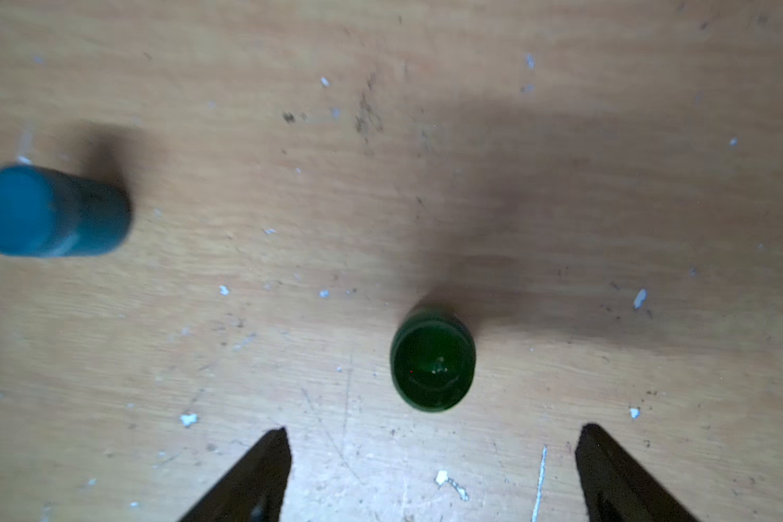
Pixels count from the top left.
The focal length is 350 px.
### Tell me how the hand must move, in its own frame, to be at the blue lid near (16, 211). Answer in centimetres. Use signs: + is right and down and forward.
[-15, -4, 6]

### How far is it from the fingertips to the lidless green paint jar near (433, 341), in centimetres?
4

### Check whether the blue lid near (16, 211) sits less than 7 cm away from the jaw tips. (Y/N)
N

